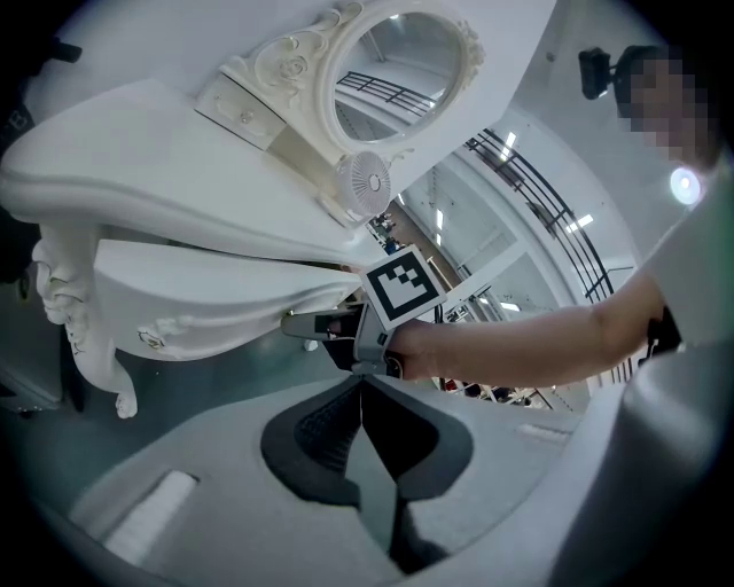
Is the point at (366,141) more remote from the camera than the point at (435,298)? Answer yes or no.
Yes
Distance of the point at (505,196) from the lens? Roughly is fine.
204 centimetres
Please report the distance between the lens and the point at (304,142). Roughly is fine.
32 centimetres
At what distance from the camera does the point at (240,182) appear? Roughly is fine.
15 centimetres
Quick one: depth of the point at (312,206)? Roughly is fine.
31 centimetres
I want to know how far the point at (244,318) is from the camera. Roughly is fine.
14 centimetres
